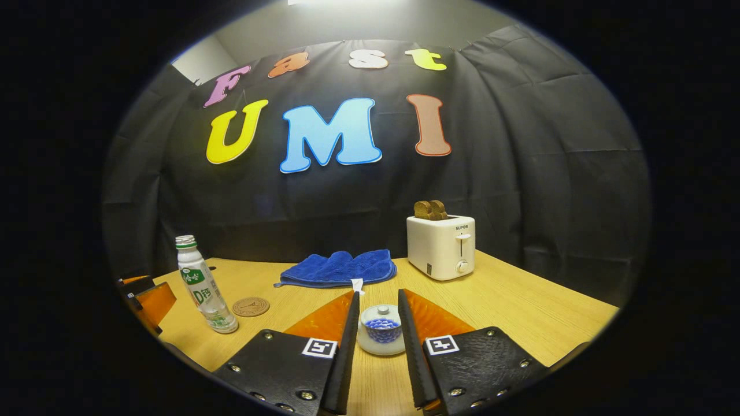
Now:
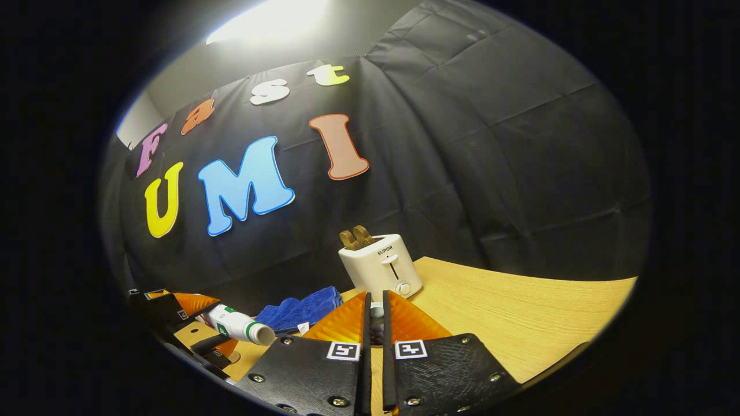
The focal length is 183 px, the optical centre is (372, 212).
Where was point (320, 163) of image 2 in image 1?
[410, 135]
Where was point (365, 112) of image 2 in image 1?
[456, 102]
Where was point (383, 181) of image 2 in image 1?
[459, 169]
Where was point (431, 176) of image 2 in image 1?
[503, 178]
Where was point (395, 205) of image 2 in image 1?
[463, 194]
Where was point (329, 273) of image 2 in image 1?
[389, 236]
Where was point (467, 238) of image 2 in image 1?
[514, 243]
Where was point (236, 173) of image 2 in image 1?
[326, 121]
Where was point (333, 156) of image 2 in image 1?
[422, 133]
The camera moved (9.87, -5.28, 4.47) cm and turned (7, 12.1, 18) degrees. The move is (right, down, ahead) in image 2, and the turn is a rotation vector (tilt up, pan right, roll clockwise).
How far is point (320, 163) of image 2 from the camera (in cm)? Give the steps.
Same point in image 1: (410, 135)
Lens distortion: too large to triangulate
Depth ≈ 59.8 cm
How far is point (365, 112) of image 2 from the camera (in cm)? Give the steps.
Same point in image 1: (456, 102)
Lens distortion: too large to triangulate
Depth ≈ 72.6 cm
